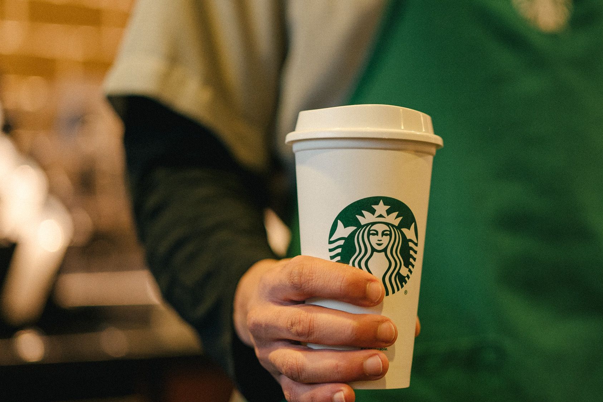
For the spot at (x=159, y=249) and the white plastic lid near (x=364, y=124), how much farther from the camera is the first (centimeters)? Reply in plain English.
Looks like 20.9 cm.
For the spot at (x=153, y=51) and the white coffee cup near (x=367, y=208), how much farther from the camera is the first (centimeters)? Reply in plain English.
Looks like 21.6 cm.
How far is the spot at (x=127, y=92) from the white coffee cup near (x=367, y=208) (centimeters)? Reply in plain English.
Close to 30.4 cm.
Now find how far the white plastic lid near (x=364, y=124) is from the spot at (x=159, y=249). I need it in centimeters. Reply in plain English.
That's roughly 27.7 cm.
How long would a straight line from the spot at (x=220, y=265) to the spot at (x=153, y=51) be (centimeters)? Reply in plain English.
About 20.1 cm.
